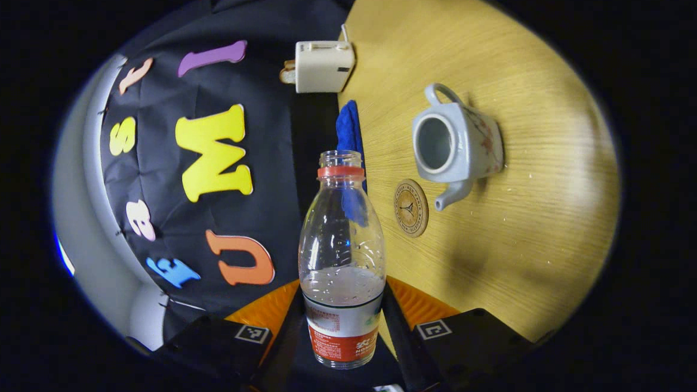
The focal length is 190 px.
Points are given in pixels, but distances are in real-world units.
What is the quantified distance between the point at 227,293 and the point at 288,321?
870 millimetres

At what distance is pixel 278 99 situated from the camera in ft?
1.670

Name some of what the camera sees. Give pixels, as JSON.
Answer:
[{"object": "counter", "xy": [500, 232]}, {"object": "water bottle", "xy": [342, 262]}, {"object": "coaster", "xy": [411, 208]}]

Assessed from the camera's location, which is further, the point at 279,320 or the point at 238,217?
the point at 238,217

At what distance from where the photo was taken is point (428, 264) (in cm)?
19.2

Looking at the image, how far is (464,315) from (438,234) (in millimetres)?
123

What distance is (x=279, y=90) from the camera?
501mm

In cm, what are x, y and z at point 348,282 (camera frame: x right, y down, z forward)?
(0.0, 5.4, 9.4)

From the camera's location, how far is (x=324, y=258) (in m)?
0.096

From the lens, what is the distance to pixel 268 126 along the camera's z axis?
52.5 centimetres

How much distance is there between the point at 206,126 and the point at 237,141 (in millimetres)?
154

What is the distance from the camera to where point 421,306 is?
0.275 ft

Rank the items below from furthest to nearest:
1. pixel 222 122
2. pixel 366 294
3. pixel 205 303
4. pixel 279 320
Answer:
pixel 205 303, pixel 222 122, pixel 366 294, pixel 279 320

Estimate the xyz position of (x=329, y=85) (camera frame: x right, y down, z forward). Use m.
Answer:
(-0.051, -0.341, 0.431)

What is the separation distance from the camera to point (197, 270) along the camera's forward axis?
586 mm

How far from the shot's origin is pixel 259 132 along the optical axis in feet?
1.716

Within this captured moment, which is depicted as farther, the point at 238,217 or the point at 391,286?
the point at 238,217

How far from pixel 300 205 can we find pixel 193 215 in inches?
17.71
